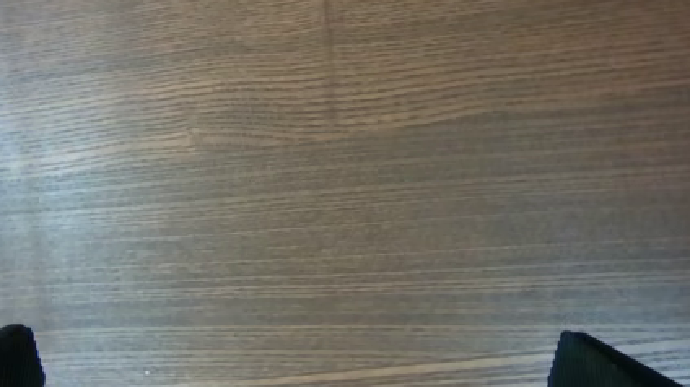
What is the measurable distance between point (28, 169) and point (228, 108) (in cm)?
11.3

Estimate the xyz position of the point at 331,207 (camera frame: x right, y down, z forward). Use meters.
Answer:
(-0.008, 0.007, 0.268)

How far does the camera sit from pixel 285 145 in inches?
10.48

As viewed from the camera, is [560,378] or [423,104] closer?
[560,378]

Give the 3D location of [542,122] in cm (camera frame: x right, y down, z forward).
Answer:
(9.6, -3.5, 26.6)

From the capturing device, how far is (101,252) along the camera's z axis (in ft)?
0.883

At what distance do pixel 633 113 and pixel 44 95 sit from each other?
29.9cm

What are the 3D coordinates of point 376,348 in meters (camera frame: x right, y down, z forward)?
(0.015, 0.078, 0.273)

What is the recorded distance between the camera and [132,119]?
0.869 ft

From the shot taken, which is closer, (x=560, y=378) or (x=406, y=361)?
(x=560, y=378)

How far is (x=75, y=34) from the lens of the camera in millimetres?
262

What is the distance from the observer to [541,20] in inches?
10.37

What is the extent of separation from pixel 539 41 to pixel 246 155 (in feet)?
0.510

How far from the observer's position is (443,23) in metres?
0.263

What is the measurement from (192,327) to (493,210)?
0.164 meters

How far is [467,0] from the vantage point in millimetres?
263

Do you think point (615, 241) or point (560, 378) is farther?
point (615, 241)

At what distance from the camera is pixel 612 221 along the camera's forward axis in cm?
27.0

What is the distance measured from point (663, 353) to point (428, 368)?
4.41 inches

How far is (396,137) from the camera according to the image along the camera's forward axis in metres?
0.266

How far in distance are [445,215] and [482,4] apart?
0.106 meters
